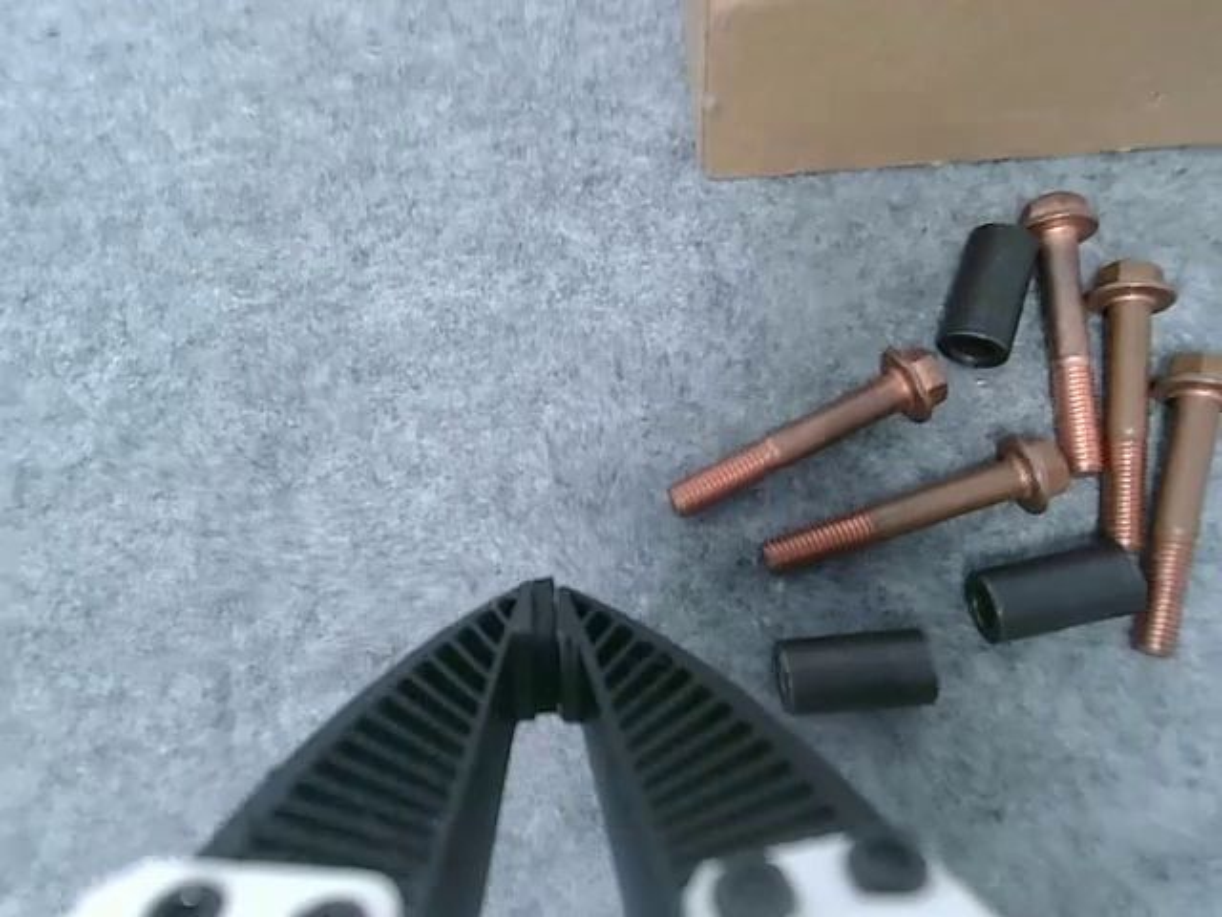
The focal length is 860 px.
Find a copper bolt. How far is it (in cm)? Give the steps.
Pixel: (1058, 218)
Edge pixels: (1054, 194), (1101, 469)
Apparent size = √((1101 − 1054)² + (469 − 194)²) = 279 px
Actual size ≈ 7.2 cm
Distance from the camera = focal length × actual size ÷ apparent size = 860 × 7.2 ÷ 279 = 22.2 cm
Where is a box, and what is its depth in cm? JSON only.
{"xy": [808, 85], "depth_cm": 20.8}
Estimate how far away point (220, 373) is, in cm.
24.6
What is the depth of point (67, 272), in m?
0.264
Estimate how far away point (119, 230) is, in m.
0.267
